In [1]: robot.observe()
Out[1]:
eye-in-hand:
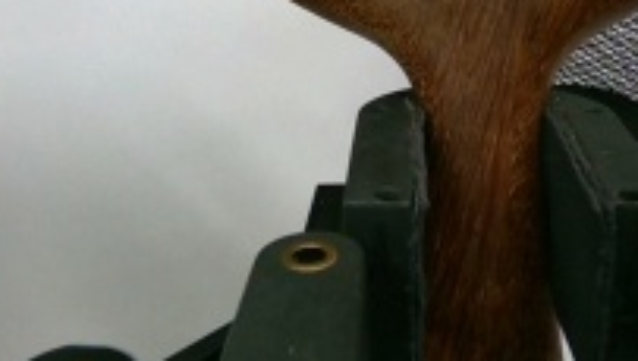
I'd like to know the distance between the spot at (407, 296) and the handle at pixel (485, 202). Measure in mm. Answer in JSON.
{"answer_mm": 20}

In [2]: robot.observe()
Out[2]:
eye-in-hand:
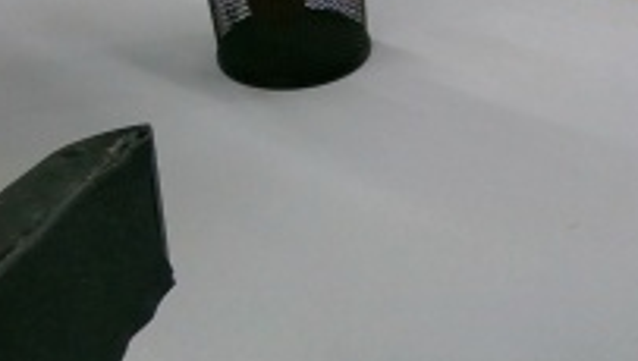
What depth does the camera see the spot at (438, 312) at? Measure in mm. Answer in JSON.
{"answer_mm": 227}

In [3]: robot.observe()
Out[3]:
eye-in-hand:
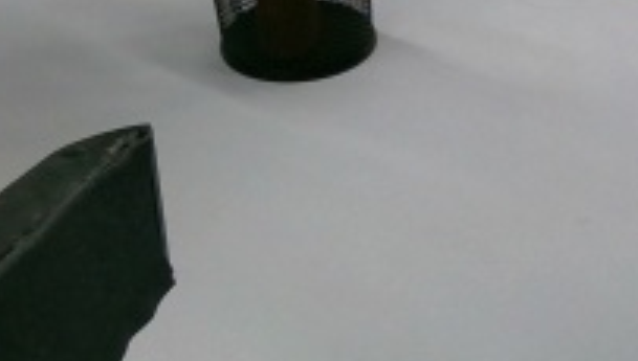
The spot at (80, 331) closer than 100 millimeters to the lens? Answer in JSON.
{"answer": true}

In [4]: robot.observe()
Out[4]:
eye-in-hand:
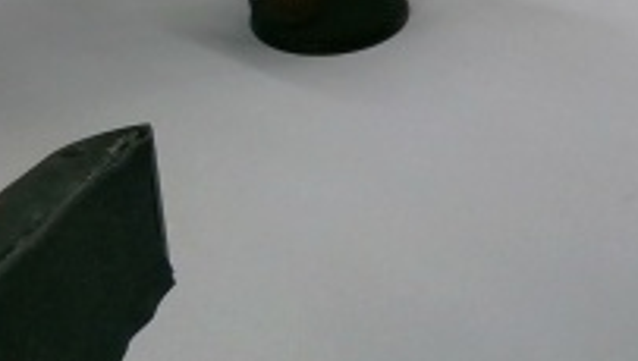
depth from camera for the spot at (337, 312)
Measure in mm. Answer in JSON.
{"answer_mm": 214}

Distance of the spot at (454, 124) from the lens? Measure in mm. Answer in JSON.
{"answer_mm": 277}

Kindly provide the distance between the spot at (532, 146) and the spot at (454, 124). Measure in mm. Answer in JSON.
{"answer_mm": 34}

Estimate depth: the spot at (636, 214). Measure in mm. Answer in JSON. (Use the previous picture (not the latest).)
{"answer_mm": 246}

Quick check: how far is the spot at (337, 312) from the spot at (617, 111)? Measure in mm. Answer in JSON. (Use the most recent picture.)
{"answer_mm": 147}

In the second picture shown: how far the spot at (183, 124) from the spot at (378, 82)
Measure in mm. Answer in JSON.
{"answer_mm": 96}

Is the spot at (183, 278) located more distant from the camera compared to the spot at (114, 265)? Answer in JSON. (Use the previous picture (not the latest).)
{"answer": true}

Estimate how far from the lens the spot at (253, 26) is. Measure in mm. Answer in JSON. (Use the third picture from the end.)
{"answer_mm": 329}

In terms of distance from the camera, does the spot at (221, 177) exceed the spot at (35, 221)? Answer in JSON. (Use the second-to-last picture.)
{"answer": true}

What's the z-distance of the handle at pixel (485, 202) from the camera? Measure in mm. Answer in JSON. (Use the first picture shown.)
{"answer_mm": 82}

